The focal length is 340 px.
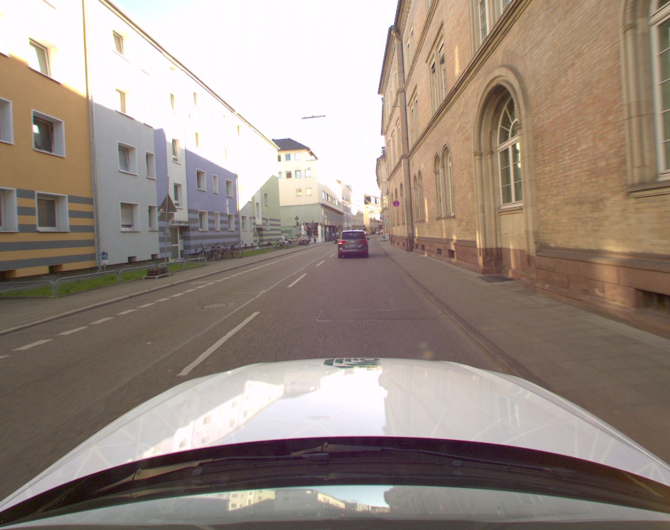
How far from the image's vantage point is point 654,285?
13.2ft

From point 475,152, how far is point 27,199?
14.3 m

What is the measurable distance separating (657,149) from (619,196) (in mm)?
699

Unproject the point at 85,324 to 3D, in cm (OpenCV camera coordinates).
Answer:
(-473, 109, 686)

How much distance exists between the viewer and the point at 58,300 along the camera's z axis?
962 centimetres

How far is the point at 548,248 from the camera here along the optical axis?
6.34 m

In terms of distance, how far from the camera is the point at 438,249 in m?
15.1

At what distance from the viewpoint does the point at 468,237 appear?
10913mm

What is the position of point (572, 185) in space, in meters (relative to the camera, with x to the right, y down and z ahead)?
(3.95, -1.31, 5.44)

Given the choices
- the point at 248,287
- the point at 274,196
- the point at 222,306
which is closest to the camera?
the point at 222,306

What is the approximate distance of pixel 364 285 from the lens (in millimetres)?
9515

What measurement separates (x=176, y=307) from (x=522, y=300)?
7.09 m

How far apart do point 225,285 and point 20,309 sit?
468 cm

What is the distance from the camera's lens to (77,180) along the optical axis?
1353 cm

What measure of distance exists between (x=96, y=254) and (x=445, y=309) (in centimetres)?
1452

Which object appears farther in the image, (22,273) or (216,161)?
(216,161)

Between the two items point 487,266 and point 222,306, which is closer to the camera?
point 222,306

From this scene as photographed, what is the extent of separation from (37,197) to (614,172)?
53.0 feet

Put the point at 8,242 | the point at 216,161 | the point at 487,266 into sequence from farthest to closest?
1. the point at 216,161
2. the point at 8,242
3. the point at 487,266

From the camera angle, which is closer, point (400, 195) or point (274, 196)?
point (400, 195)

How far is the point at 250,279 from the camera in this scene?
484 inches

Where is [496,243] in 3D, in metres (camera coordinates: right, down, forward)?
(4.57, -0.61, 9.46)

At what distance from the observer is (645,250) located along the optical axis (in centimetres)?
418
